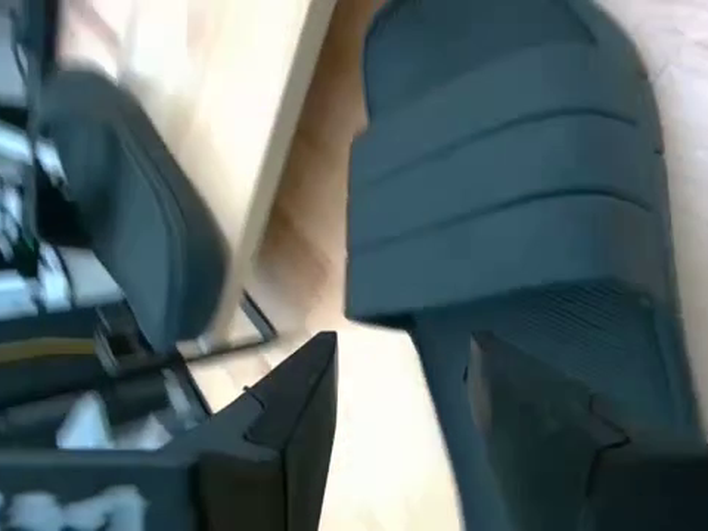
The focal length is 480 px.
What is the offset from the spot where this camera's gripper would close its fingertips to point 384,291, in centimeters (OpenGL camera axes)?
(0.0, 1.0, -5.2)

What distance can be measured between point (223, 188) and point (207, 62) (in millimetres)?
69

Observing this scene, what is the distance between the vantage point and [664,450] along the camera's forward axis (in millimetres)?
56

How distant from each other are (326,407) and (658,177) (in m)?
0.11

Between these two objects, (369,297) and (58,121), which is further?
(58,121)

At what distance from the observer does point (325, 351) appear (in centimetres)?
9.1

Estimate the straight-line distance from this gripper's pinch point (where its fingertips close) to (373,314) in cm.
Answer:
5.8

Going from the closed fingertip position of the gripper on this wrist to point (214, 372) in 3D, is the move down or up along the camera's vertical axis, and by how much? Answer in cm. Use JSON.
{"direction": "down", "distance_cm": 6.6}

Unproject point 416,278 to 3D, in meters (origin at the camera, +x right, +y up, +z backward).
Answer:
(0.020, -0.004, -0.151)

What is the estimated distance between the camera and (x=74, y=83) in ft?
1.02

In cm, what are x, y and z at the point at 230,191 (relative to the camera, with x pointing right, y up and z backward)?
(-6.4, 3.9, -24.8)

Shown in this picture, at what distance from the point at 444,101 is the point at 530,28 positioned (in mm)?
38

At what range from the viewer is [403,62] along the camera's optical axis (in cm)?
18.1

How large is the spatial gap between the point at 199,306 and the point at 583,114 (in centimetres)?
19.0

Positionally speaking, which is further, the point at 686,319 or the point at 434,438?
the point at 434,438

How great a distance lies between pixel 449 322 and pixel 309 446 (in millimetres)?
102

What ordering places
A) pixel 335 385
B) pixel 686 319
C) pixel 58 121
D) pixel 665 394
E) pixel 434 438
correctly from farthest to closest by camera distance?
pixel 58 121
pixel 434 438
pixel 686 319
pixel 665 394
pixel 335 385

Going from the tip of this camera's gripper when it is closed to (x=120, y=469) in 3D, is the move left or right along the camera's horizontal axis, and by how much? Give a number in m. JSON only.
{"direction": "left", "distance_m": 0.028}

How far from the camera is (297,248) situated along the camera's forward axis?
0.946 feet

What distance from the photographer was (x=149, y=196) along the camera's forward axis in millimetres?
249

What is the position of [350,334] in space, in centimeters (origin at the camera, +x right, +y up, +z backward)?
(-0.2, -3.8, -26.4)

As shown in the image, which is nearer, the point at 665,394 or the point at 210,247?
the point at 665,394

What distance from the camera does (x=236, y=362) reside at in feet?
1.13

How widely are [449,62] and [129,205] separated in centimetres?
19.3

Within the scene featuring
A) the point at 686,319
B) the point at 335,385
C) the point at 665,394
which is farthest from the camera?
the point at 686,319

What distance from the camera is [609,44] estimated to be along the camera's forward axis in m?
0.14

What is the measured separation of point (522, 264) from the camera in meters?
0.12
